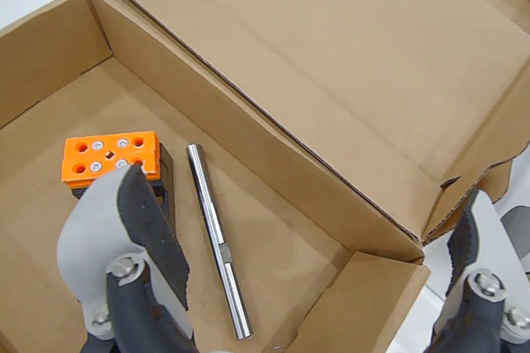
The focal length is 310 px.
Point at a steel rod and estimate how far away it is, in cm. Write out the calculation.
Location: (216, 241)
Opposite edges: (191, 144), (245, 337)
Apparent size = sqrt((245 - 191)^2 + (337 - 144)^2) = 200 px
Physical size: about 14.9 cm
Depth = focal length * physical size / apparent size = 310 * 14.9 / 200 = 23.1 cm
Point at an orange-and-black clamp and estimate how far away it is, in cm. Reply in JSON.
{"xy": [107, 156], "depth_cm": 20.0}
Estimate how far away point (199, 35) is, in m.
0.230
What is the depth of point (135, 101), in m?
0.272
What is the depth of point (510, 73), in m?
0.284
